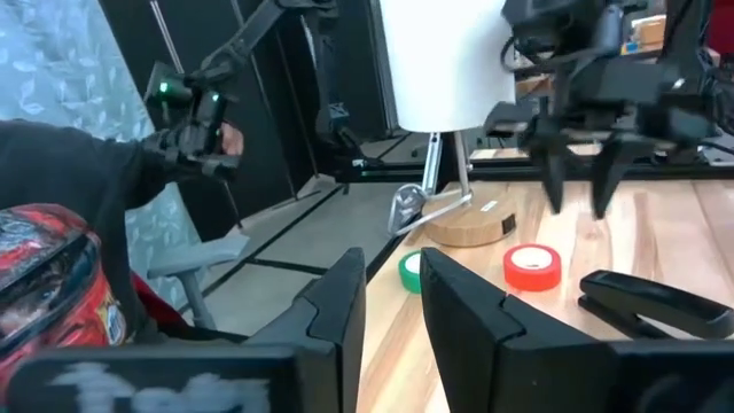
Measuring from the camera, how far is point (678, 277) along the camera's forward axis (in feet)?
1.259

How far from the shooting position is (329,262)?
2523mm

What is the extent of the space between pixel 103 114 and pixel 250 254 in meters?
1.353

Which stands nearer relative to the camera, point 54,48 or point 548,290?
point 548,290

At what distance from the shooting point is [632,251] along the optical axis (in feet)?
1.429

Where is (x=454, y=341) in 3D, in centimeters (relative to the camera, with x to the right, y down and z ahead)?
(2.0, 3.0, 8.3)

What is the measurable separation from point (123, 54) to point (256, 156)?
4.331 ft

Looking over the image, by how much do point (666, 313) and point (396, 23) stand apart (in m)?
0.398

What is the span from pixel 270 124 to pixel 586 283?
3.458 metres

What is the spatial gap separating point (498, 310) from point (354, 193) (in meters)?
3.583

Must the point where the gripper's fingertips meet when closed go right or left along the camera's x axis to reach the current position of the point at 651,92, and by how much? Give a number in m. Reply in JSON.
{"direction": "right", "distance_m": 0.215}

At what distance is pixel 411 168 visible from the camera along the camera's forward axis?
0.830m

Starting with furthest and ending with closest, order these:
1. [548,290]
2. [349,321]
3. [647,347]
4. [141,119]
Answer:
1. [141,119]
2. [548,290]
3. [349,321]
4. [647,347]

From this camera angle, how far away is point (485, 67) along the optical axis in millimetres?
436

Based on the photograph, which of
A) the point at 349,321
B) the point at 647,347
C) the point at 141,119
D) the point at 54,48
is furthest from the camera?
the point at 141,119

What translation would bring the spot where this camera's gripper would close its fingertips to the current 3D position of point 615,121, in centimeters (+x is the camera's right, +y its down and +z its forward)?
(20.8, -9.4, 21.5)

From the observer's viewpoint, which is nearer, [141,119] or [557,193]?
[557,193]

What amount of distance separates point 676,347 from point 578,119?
0.348 metres

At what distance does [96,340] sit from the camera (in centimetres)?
43.4

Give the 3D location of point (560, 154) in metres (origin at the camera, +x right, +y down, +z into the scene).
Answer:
(0.182, -0.049, 0.348)

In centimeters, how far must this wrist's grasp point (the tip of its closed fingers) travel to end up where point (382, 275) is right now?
41.0

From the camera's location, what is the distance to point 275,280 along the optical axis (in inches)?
97.02

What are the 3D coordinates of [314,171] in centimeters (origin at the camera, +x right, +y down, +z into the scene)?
(-55.5, -38.9, 412.3)

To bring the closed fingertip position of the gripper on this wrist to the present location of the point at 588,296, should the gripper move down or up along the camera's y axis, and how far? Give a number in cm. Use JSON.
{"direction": "down", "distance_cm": 7.0}

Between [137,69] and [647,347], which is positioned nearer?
[647,347]

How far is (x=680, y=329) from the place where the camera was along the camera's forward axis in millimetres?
292

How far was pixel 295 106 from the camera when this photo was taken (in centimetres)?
379.7
